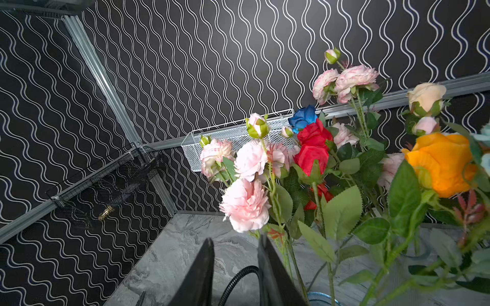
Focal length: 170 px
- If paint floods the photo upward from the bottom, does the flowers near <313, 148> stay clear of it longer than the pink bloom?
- yes
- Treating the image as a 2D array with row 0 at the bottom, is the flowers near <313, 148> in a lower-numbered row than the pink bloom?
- no
